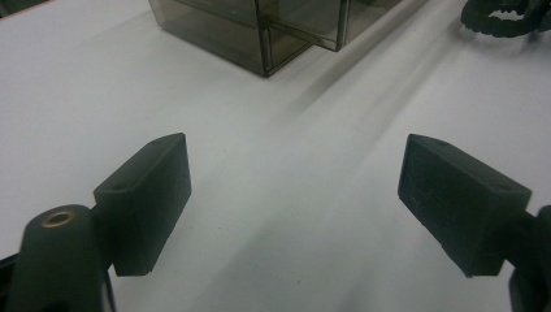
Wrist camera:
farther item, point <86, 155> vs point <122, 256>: point <86, 155>
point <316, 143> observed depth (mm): 156
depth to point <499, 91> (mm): 174
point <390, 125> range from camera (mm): 162
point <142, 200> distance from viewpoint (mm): 71
